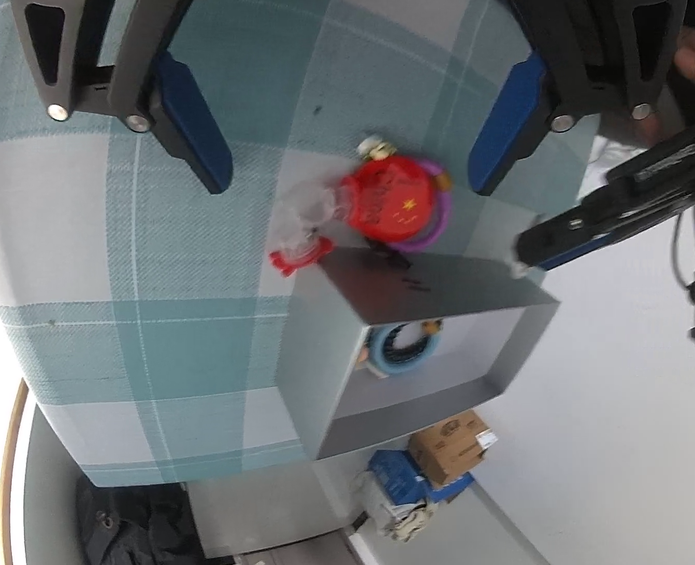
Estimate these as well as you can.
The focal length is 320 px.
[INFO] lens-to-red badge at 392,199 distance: 14.5 centimetres
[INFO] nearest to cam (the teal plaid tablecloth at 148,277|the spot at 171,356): The teal plaid tablecloth at 148,277
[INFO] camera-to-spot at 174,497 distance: 33.1 centimetres
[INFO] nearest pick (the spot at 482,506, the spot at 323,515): The spot at 482,506
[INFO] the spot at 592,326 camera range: 80.0 centimetres
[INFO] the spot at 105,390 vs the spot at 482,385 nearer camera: The spot at 105,390
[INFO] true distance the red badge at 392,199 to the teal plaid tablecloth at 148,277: 11.7 centimetres
